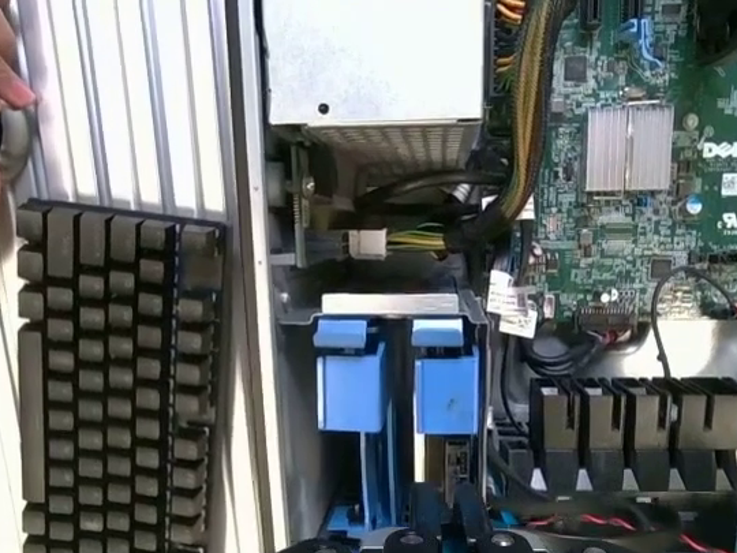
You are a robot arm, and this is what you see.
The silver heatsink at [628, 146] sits 28 centimetres from the camera.
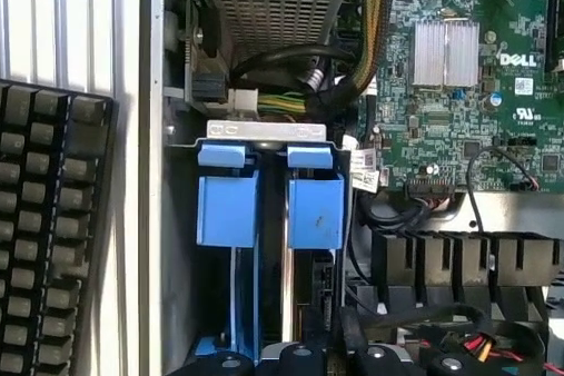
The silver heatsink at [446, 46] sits 29 centimetres from the camera.
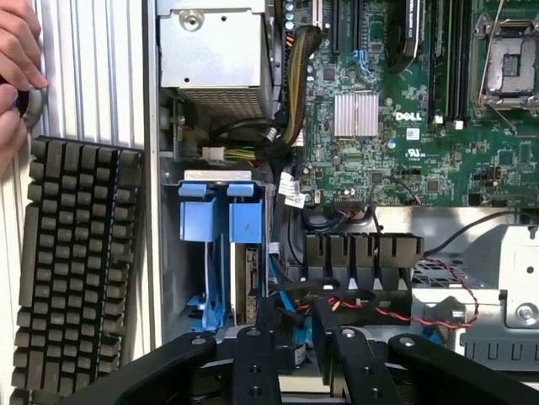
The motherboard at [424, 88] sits 34 centimetres from the camera.
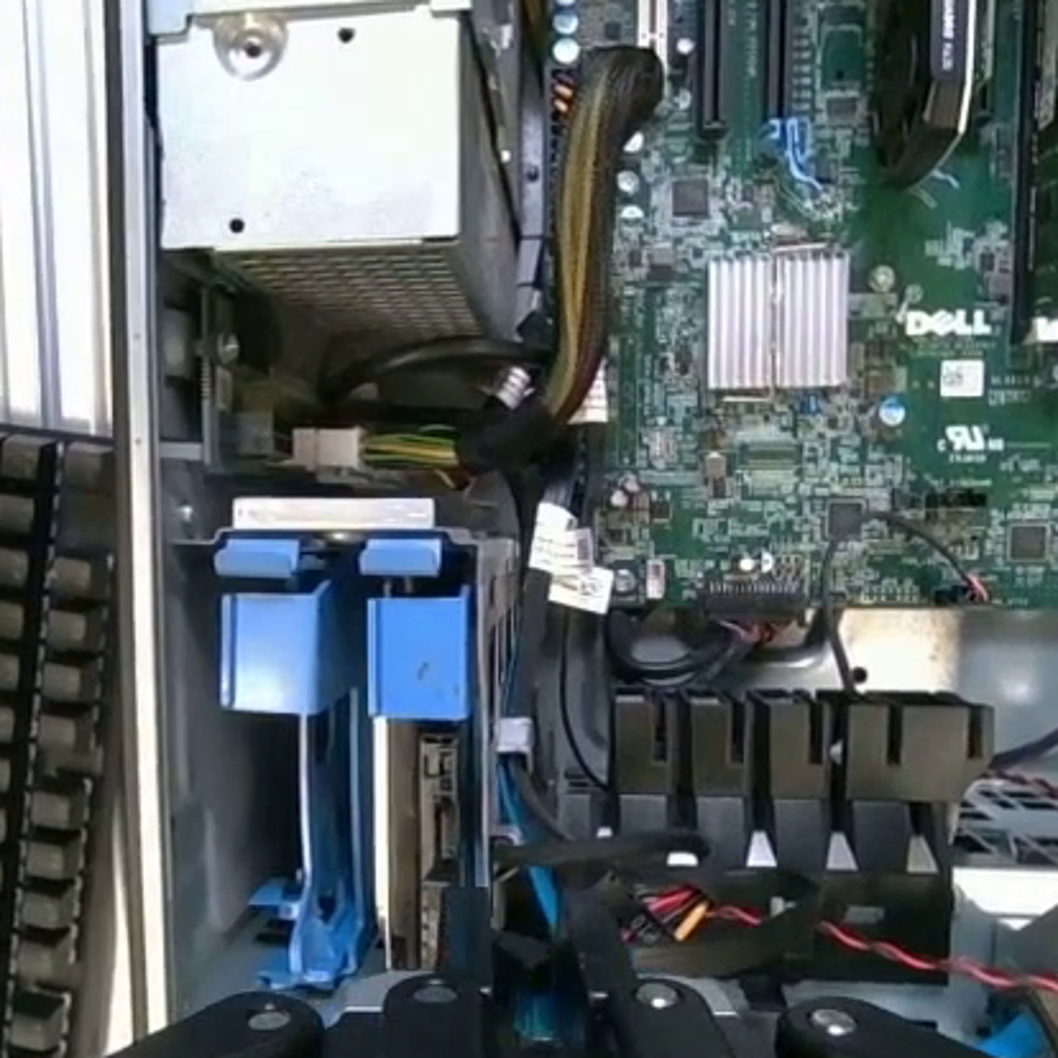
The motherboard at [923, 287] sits 33 centimetres from the camera.
